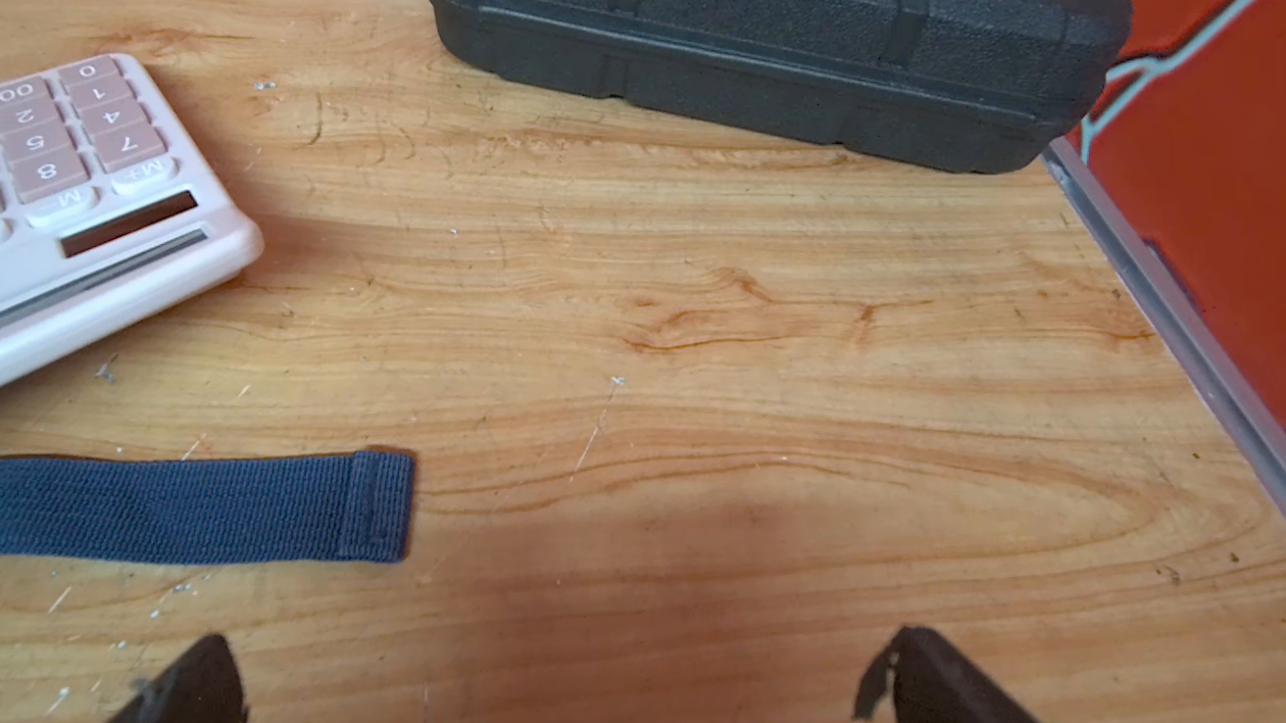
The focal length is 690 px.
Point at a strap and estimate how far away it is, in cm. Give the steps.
Pixel: (328, 508)
Edge pixels: (57, 458), (58, 556)
Span in pixels = √((58 - 57)² + (556 - 458)²) = 98 px
Real span ≈ 2.2 cm
Distance = focal length × real span / span in pixels = 690 × 2.2 / 98 = 15.5 cm
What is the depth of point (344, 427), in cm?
18.4
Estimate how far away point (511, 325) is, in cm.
20.9
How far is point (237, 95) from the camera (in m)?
0.257
